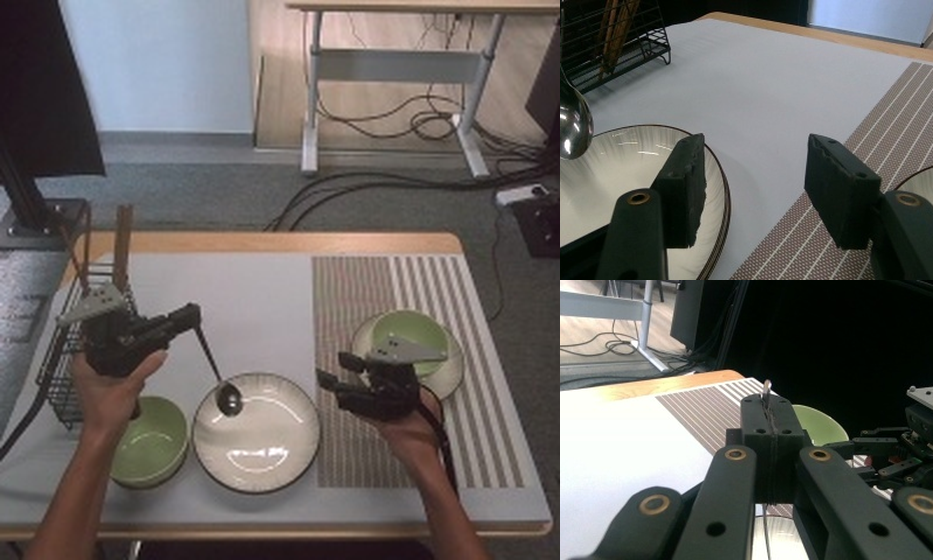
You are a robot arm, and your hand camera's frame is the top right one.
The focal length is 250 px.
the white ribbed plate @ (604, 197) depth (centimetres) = 21.7
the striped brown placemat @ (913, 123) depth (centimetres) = 26.3
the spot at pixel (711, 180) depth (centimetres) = 20.0
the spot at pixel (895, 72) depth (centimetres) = 32.9
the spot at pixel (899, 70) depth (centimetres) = 33.2
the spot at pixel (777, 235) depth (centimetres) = 19.2
